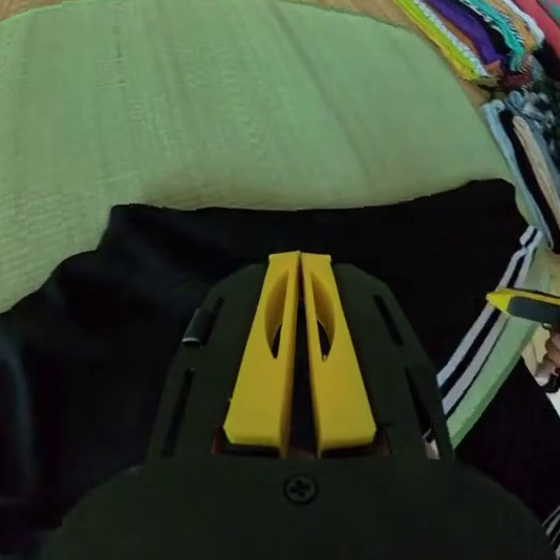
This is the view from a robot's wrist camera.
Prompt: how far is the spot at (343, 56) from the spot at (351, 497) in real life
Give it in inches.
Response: 20.1 inches

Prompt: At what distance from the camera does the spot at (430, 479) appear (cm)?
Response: 4.7 centimeters

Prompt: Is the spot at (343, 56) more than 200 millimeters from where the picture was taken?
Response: yes

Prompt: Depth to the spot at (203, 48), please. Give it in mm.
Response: 281 millimeters

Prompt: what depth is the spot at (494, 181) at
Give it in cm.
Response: 43.3 centimeters

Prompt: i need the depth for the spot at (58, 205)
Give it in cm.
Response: 20.5 centimeters

